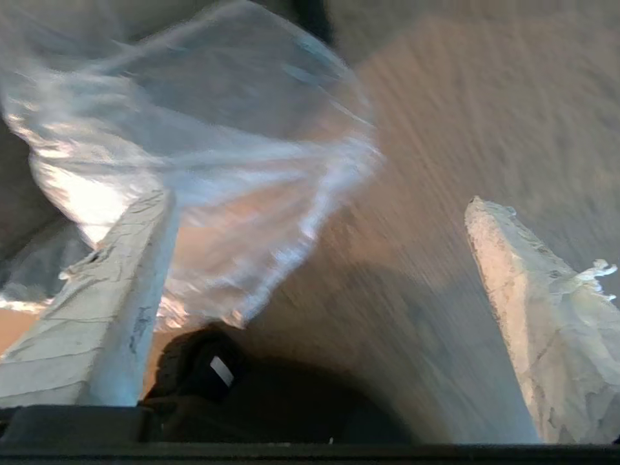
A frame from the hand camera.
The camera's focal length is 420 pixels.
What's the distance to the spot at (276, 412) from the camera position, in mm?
About 540 millimetres.
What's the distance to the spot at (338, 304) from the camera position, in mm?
About 588 millimetres.
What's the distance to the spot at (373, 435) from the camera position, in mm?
About 599 millimetres.
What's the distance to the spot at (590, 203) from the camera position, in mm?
About 421 millimetres.
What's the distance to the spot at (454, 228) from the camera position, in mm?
About 476 millimetres.
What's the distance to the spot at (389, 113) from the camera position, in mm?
About 434 millimetres.
